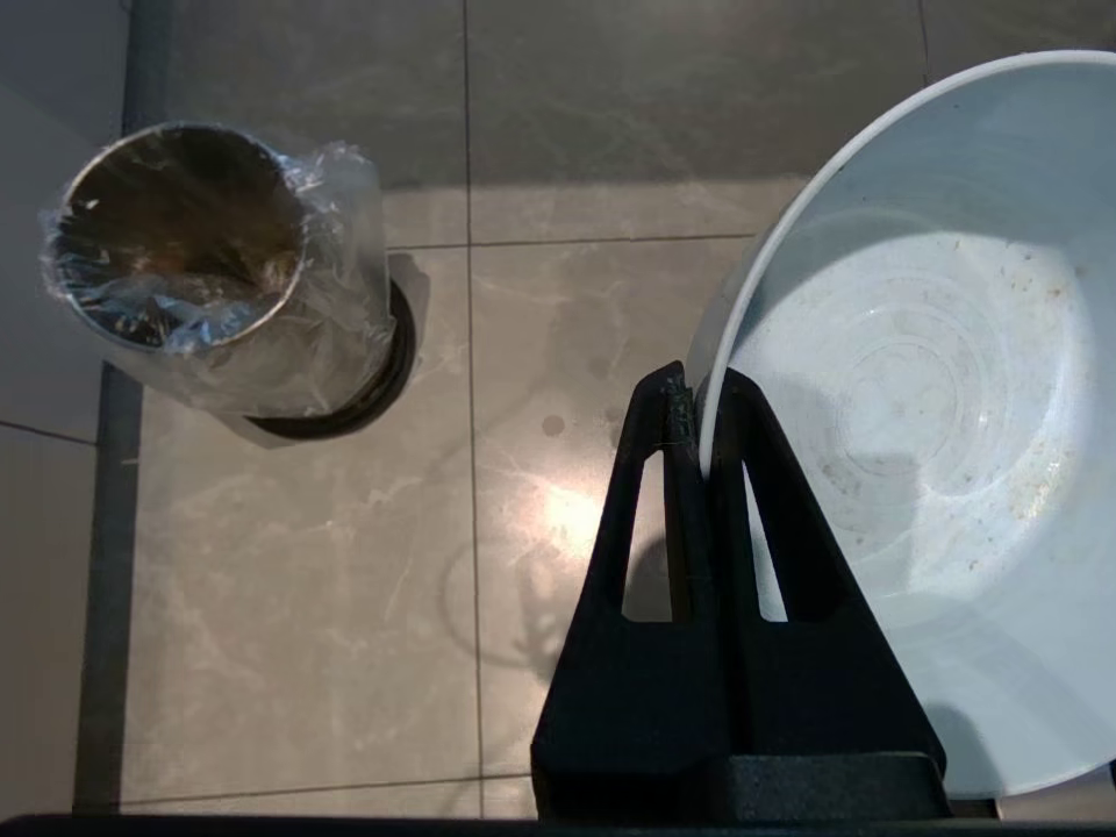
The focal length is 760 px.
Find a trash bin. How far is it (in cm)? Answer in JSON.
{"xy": [206, 262], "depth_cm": 69.8}
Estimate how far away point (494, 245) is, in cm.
89.5
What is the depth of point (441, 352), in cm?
87.0
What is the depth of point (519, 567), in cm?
83.4
